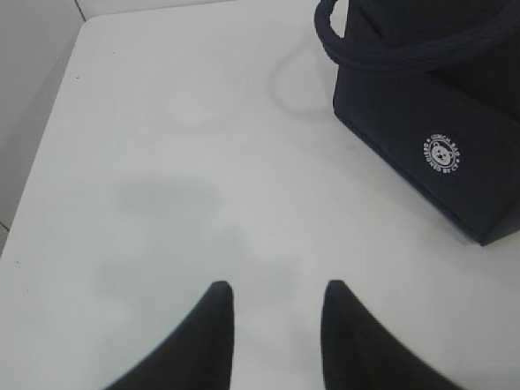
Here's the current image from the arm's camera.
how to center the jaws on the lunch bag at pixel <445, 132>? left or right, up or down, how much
right 13.3 cm, then up 0.1 cm
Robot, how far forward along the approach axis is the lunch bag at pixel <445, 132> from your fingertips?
23.7 cm
